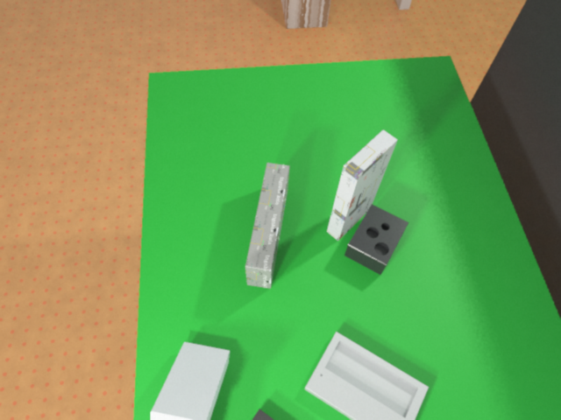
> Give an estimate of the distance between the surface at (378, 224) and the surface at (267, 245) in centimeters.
22 centimeters.
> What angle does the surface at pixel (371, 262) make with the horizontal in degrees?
89°.
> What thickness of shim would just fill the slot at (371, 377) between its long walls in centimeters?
5 centimeters.
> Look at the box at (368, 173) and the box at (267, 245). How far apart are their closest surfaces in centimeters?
9 centimeters.
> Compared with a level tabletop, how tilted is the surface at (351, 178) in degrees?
90°.
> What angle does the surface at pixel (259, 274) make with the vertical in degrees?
0°.
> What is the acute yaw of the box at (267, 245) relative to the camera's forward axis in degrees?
6°.
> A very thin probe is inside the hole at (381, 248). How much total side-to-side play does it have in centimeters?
3 centimeters.
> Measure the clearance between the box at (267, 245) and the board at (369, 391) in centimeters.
14 centimeters.
